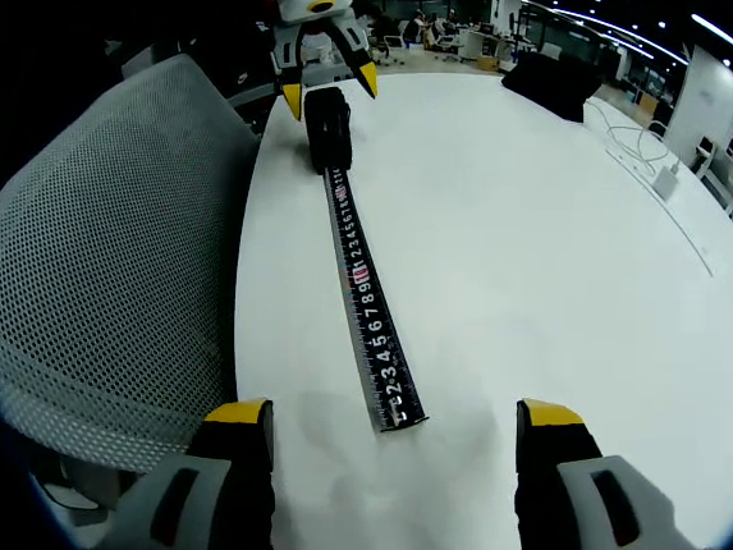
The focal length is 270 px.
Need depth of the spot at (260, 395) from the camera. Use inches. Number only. 5.9
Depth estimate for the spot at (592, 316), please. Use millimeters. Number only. 153
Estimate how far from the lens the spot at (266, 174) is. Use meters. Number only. 0.294
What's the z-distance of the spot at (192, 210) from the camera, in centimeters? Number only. 21.2
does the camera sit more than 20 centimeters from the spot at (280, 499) No.
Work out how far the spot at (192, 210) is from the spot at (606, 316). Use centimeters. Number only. 37.0
